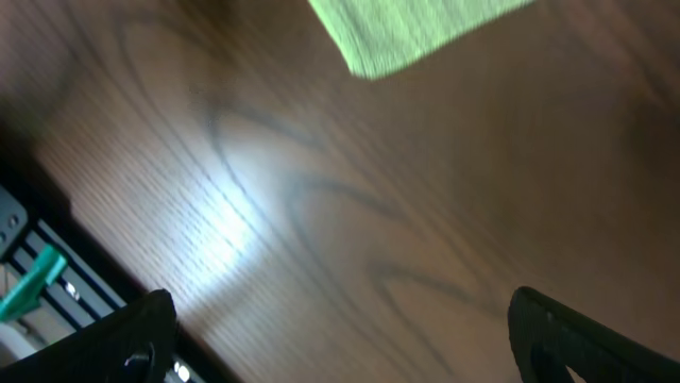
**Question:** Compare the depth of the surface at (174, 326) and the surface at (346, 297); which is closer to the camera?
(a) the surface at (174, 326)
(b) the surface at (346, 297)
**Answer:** a

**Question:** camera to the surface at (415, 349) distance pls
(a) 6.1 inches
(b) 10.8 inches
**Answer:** b

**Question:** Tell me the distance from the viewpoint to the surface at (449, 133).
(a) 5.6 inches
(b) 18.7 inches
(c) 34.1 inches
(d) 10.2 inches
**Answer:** d

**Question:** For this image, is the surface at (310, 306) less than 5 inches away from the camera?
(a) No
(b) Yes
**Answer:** a

